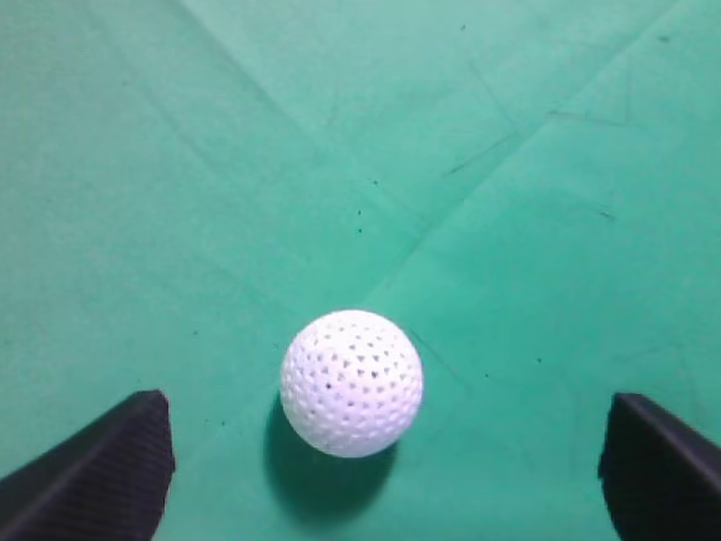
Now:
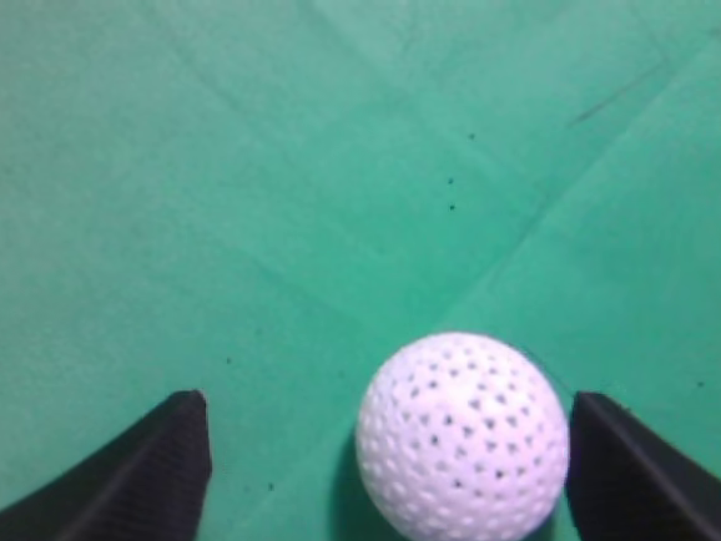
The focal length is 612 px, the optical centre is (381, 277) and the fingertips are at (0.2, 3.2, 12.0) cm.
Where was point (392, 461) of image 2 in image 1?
[299, 387]
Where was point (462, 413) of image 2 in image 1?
[344, 352]
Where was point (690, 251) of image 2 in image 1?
[533, 265]
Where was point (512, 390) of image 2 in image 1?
[379, 340]
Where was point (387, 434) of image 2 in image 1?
[296, 370]
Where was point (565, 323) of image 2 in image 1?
[442, 313]
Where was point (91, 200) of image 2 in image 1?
[102, 221]
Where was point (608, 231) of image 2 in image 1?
[473, 249]
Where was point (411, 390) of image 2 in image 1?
[313, 342]
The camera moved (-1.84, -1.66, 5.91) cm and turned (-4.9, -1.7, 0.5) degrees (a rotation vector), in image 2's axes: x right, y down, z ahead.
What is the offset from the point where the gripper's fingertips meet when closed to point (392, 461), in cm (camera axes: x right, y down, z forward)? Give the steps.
Match in image 1: (299, 387)
Lens distortion: small
Without the rotation = (299, 387) rotated by (4.9, 1.7, -0.5) degrees = (319, 334)
Disparity in y = 334 - 461 = -127 px
Pixels from centre = 334 - 277 = 57 px
Depth = (focal length * move down - pixels from centre * move ahead) / disparity = (612 * (-1.66) - 57 * 5.91) / (-127) = (-1015.92 - 336.87) / (-127) = -1352.79 / (-127) = 10.7 cm
Right of the camera = (x - centre x) * depth / focal length = (392 - 381) * 10.7 / 612 = 0.2 cm
Down from the camera = (y - centre y) * depth / focal length = (461 - 277) * 10.7 / 612 = 3.2 cm
From the fingertips = (right, down, depth) - fingertips = (0.2, 3.2, 10.7) - (0.2, 3.2, 12.0) = (0.0, 0.0, -1.3) cm
Would closing now pinch that exact spot? yes
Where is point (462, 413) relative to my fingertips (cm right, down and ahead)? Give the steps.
Match in image 1: (344, 352)
Lens distortion: small
Without the rotation = (344, 352) rotated by (4.9, 1.7, -0.5) degrees = (363, 299)
Disparity in y = 299 - 413 = -114 px
Pixels from centre = 299 - 277 = 22 px
Depth = (focal length * move down - pixels from centre * move ahead) / disparity = (612 * (-1.66) - 22 * 5.91) / (-114) = (-1015.92 - 130.02) / (-114) = -1145.94 / (-114) = 10.1 cm
Right of the camera = (x - centre x) * depth / focal length = (462 - 381) * 10.1 / 612 = 1.3 cm
Down from the camera = (y - centre y) * depth / focal length = (413 - 277) * 10.1 / 612 = 2.2 cm
From the fingertips = (right, down, depth) - fingertips = (1.3, 2.2, 10.1) - (0.2, 3.2, 12.0) = (1.1, -1.0, -1.9) cm
Would closing now pinch that exact spot? maybe
